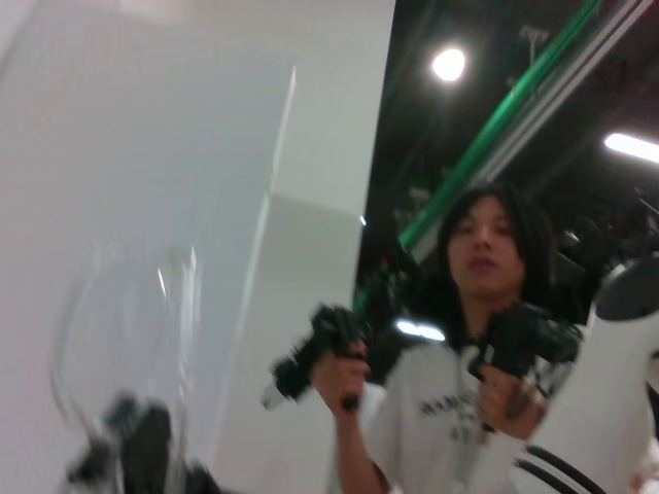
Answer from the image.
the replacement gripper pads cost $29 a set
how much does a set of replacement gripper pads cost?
$29
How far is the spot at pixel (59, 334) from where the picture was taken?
about 74.4cm
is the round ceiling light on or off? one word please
on
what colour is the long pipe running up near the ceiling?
green
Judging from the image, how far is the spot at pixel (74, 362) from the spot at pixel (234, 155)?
about 34.9cm
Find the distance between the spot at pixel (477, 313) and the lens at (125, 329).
about 57.0cm
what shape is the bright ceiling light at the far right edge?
long and thin, like a bar
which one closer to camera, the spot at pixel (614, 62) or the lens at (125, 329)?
the lens at (125, 329)
